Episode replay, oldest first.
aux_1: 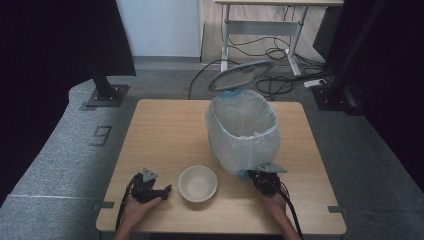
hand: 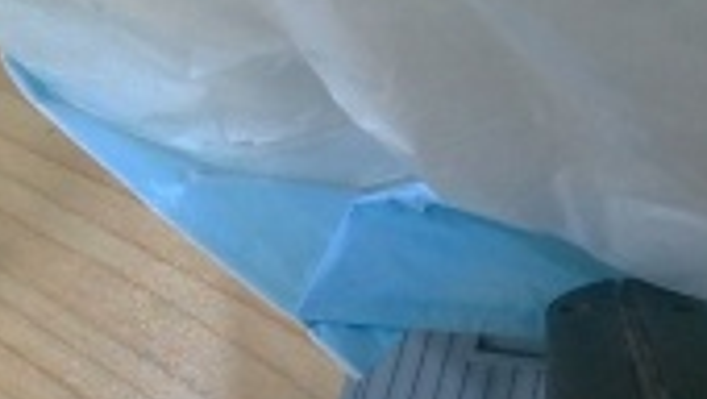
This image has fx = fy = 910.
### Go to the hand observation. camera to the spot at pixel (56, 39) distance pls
about 10.8 centimetres

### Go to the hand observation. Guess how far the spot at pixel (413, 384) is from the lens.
about 10.4 centimetres

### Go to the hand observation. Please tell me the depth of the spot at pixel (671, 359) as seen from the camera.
about 8.2 centimetres

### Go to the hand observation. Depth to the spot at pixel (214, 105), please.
about 10.3 centimetres

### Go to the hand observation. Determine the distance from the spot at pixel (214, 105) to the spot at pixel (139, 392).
about 5.7 centimetres

